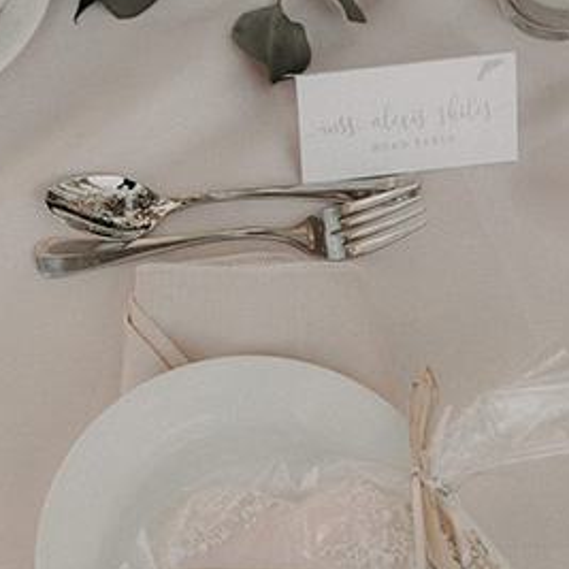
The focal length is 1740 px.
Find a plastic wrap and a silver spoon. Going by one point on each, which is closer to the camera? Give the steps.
Plastic wrap: at (356, 557), depth ≈ 58.0 cm
Silver spoon: at (148, 205), depth ≈ 72.3 cm
Depths: 58.0 < 72.3
Closer: plastic wrap
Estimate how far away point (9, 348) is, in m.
0.70
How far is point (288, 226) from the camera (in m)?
0.72
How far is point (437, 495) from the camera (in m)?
0.58
